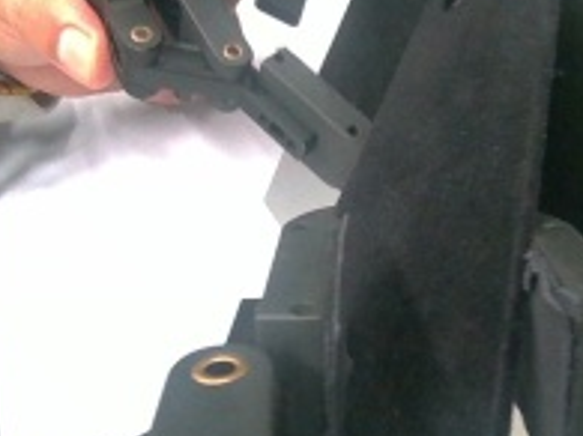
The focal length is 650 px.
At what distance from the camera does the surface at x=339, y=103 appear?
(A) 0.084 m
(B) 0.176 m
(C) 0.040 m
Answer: B
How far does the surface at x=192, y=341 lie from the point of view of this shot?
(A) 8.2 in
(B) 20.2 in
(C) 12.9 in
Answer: A
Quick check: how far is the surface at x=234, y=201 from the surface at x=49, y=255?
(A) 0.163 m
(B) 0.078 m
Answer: B
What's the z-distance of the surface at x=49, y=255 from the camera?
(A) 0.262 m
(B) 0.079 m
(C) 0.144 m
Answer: A
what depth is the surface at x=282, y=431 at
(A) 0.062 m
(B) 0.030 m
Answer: A
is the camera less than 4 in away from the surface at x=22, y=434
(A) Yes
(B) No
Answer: B
